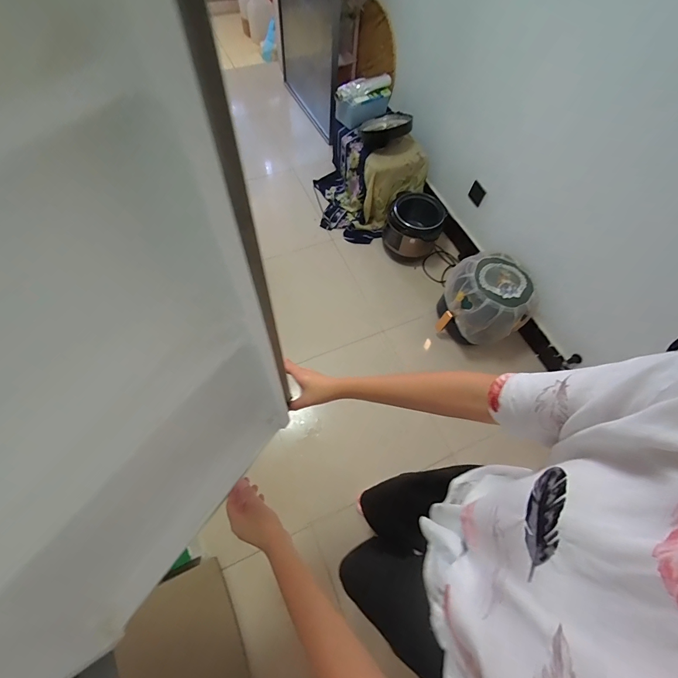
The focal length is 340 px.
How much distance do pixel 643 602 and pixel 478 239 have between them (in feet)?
5.827

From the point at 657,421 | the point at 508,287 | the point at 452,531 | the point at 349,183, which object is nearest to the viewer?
the point at 657,421

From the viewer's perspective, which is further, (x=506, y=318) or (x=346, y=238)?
(x=346, y=238)

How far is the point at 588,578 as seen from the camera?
0.673 ft

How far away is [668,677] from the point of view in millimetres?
157

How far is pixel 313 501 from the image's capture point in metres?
1.272

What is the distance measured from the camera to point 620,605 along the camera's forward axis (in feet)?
0.609

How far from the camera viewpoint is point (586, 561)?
0.688 feet

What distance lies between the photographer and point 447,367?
1.598 metres

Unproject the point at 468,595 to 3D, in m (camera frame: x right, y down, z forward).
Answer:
(0.121, 0.241, 0.315)

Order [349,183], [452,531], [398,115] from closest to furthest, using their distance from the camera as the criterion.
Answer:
[452,531] < [398,115] < [349,183]

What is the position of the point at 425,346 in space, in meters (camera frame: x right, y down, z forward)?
(0.413, 0.038, 1.593)

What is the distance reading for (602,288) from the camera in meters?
0.523

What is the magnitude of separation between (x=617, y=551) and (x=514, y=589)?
0.098 metres

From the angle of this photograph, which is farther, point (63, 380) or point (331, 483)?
point (331, 483)

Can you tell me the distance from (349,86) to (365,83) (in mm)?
99

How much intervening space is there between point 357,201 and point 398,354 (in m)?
0.824

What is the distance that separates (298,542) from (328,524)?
120 mm

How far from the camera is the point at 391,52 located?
164.5cm

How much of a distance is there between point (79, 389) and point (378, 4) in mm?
2037

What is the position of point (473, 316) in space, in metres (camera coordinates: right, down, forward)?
(0.524, -0.088, 1.302)

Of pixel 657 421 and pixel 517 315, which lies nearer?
pixel 657 421

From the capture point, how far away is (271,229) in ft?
5.384
